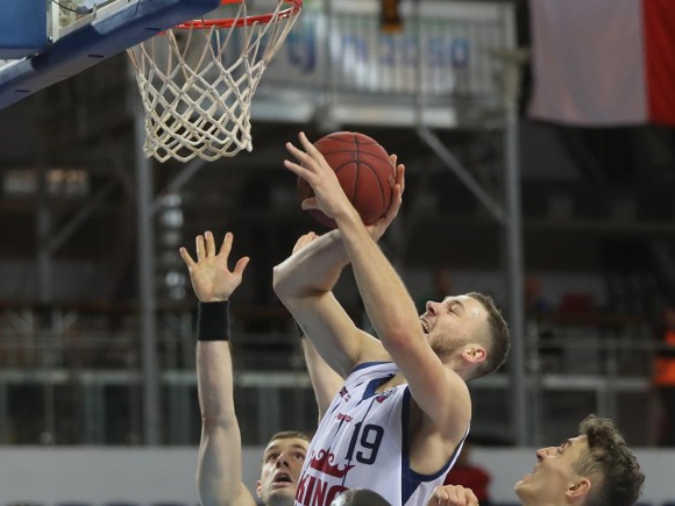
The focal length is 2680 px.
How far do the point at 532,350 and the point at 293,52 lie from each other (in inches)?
170

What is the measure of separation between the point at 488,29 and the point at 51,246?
702cm

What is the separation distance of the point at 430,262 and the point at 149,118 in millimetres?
26225

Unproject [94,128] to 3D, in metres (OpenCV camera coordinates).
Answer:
(-2.49, -1.28, 27.43)

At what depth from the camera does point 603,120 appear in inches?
958

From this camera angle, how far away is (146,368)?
22445 millimetres

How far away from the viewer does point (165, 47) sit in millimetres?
12298

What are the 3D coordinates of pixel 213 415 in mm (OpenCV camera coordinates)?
(-449, 591, 9704)

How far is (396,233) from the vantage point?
105 feet

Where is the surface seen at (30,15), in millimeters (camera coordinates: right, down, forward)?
(-993, -769, 8669)

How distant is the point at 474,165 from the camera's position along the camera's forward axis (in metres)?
29.0

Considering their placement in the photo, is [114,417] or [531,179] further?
[531,179]

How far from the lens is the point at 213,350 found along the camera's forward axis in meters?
9.60

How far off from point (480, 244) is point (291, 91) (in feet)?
40.4

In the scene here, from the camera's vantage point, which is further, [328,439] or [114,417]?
[114,417]

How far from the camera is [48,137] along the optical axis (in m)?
29.6

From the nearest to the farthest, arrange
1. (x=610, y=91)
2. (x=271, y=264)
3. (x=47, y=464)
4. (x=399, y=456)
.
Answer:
1. (x=399, y=456)
2. (x=47, y=464)
3. (x=610, y=91)
4. (x=271, y=264)

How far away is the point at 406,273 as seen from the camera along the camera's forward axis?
35622mm

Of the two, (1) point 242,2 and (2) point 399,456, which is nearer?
(2) point 399,456

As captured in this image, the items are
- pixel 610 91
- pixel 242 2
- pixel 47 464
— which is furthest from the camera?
pixel 610 91

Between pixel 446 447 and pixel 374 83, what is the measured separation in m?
17.2

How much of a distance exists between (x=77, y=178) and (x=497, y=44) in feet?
27.2

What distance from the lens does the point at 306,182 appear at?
8217 millimetres
